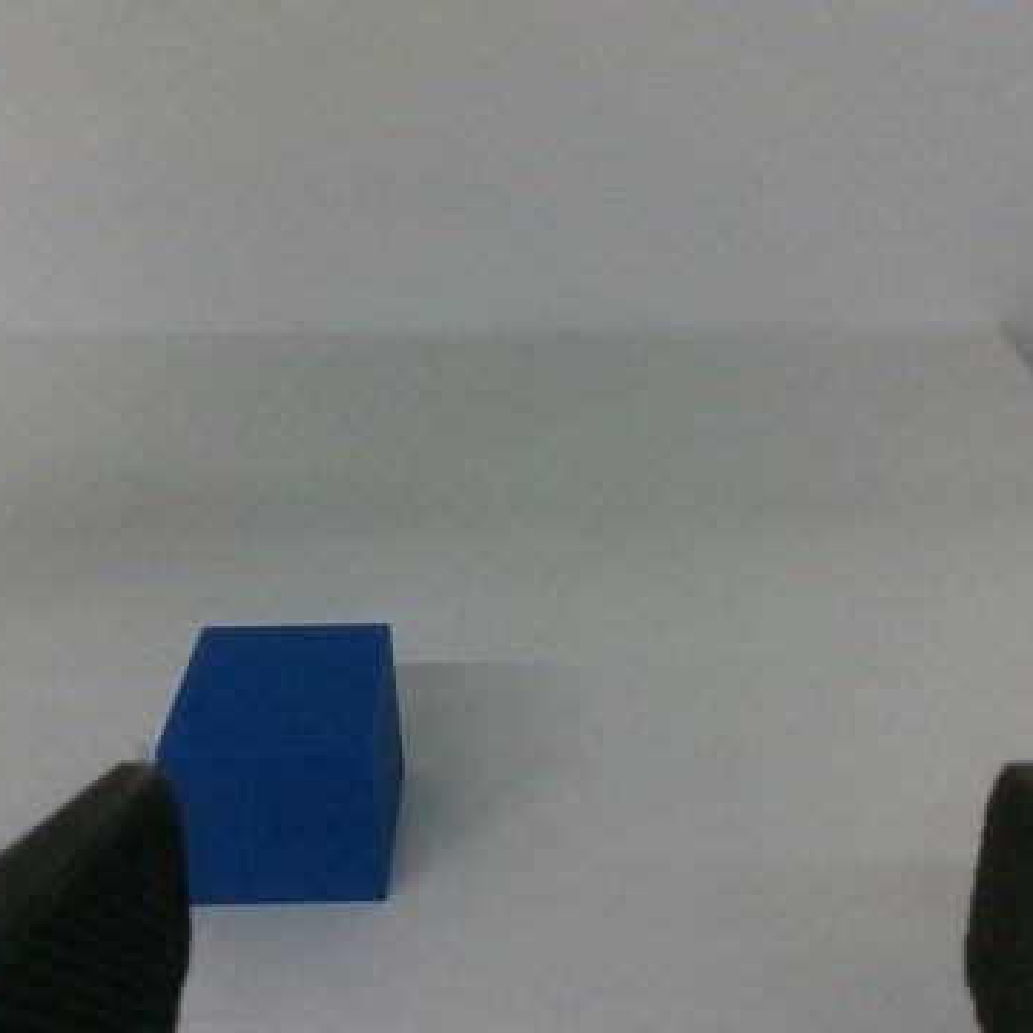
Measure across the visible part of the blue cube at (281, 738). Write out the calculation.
Actual size ≈ 6.6 cm
Edges: (281, 626), (281, 899)
Apparent size = 899 - 626 = 273 px
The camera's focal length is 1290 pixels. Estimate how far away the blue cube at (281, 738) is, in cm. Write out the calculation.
Distance from the camera = focal length × actual size / apparent size = 1290 × 6.6 / 273 = 31.2 cm
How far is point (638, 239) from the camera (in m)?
0.602
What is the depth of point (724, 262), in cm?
60.6
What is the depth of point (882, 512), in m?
0.473
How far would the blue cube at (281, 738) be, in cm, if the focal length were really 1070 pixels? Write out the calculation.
Distance from the camera = focal length × actual size / apparent size = 1070 × 6.6 / 273 = 25.9 cm
